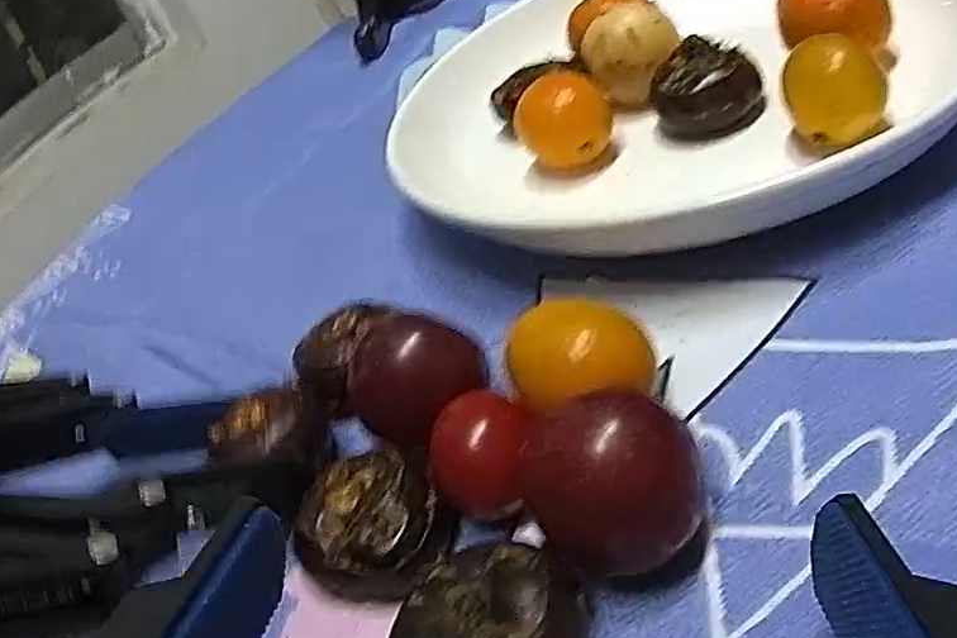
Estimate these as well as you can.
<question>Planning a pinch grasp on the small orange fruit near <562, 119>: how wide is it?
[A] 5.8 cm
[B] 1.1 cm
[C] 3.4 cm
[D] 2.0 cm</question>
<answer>C</answer>
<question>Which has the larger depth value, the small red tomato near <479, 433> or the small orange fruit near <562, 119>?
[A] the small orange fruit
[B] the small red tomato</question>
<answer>A</answer>
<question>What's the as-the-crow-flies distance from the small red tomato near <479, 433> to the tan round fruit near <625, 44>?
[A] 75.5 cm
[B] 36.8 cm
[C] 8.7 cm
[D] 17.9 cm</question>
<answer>D</answer>
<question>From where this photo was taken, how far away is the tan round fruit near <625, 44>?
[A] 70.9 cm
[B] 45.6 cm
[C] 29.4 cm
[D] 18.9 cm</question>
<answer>C</answer>
